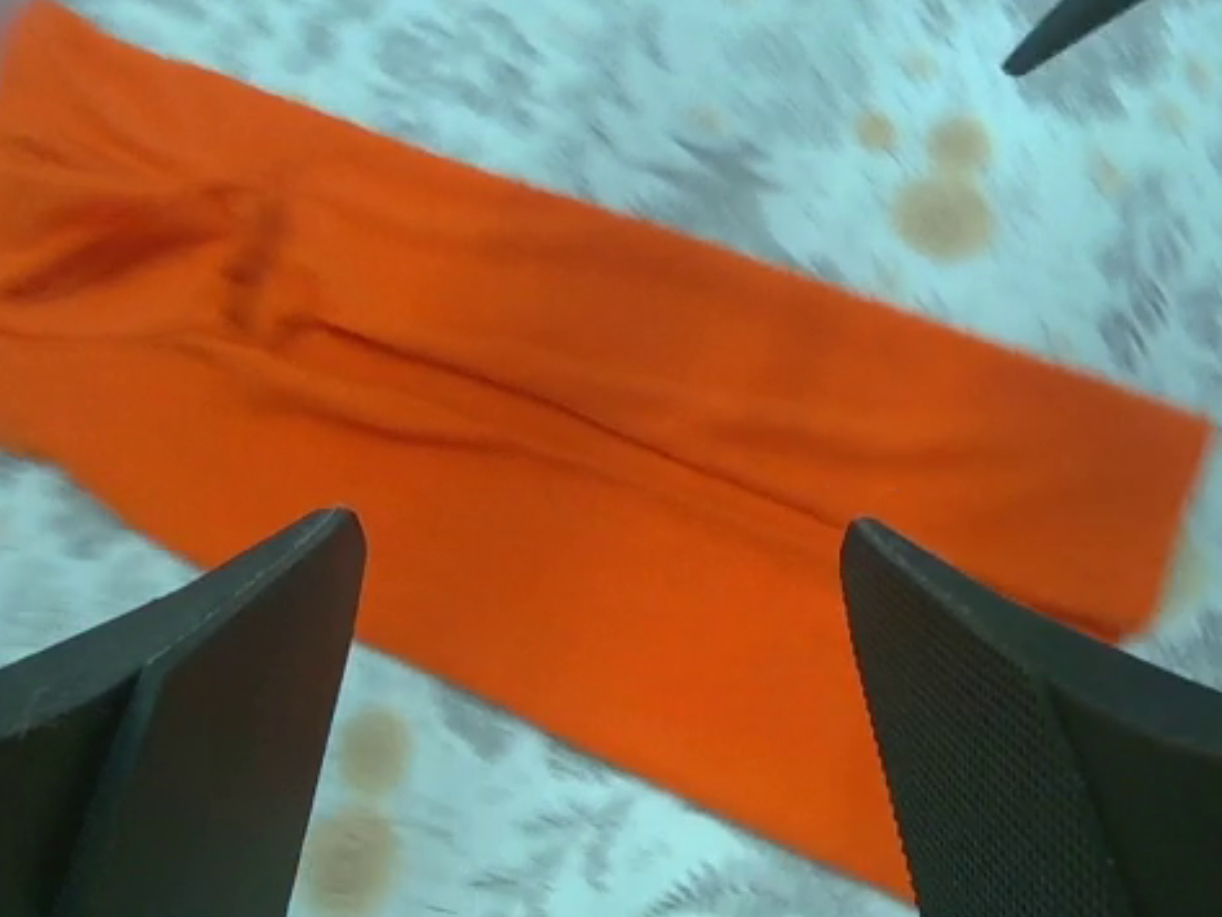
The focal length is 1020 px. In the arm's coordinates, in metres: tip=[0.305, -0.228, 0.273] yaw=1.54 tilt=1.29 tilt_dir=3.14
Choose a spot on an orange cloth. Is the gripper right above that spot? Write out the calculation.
Orange cloth: at (603, 432)
Spot straight below the gripper: (653, 731)
Error right in the image ~ -0.019 m
Error up in the image ~ 0.119 m
Image right, in the arm's axes = (cos(yaw), sin(yaw)) = (cos(1.54), sin(1.54)) = (0.031, 1.000)
Image up, in the arm's axes = (-sin(yaw), cos(yaw)) = (-1.000, 0.031)
Move = error right * image right + error up * image up = -0.019 * (0.031, 1.000) + 0.119 * (-1.000, 0.031) = (-0.120, -0.015) m
Goal = tip + move = (0.305, -0.228) + (-0.120, -0.015) = (0.185, -0.243) m
Distance to move = sqrt((-0.120)**2 + (-0.015)**2) = 0.121 m
Lined up (within 0.02 m)? 0.121 >= 0.02, so no
